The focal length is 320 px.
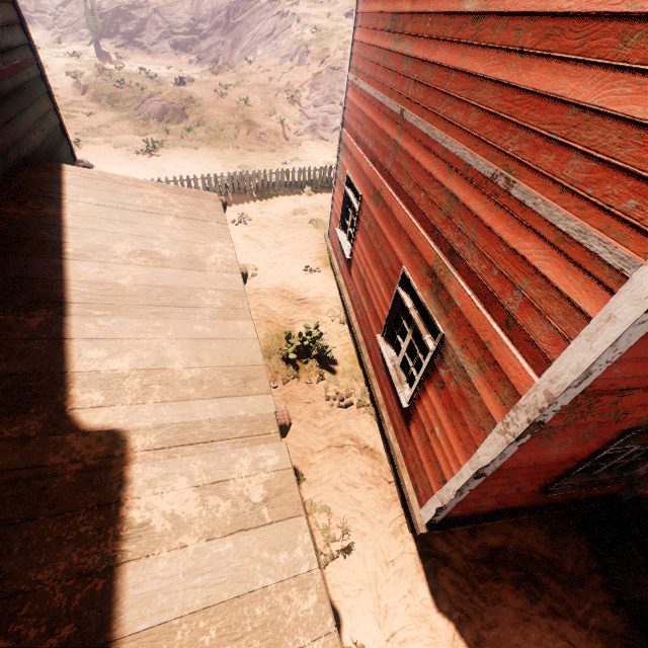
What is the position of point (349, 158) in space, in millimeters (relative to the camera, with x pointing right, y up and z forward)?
(593, 3800, 7438)

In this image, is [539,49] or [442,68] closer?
[539,49]

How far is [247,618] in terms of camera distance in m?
1.51

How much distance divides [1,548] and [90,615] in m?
0.50

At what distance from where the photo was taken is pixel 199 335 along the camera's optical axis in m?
2.73

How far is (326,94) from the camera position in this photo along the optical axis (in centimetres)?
2025

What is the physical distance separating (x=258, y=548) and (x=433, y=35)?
529 cm

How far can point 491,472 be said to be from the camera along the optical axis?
10.7 feet

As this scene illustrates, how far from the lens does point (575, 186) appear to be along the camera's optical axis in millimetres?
2156

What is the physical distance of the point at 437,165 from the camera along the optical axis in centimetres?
382

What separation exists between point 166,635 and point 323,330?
705 cm

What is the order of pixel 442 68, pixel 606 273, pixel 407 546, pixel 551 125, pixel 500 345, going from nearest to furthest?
pixel 606 273, pixel 551 125, pixel 500 345, pixel 442 68, pixel 407 546

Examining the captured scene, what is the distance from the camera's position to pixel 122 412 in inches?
81.0

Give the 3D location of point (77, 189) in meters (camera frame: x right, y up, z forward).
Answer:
(-2.94, 1.60, 3.86)

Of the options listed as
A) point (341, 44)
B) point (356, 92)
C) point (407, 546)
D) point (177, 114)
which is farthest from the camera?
point (341, 44)

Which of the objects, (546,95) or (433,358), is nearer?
(546,95)

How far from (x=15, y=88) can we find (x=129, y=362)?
4.42 meters

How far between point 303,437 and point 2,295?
485 cm

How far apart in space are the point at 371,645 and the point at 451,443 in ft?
9.61

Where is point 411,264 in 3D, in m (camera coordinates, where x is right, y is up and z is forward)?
(1.24, 0.84, 4.57)

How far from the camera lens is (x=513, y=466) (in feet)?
10.9

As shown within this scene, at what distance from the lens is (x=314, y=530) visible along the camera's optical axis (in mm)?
5059

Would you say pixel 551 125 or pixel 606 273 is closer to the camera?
pixel 606 273
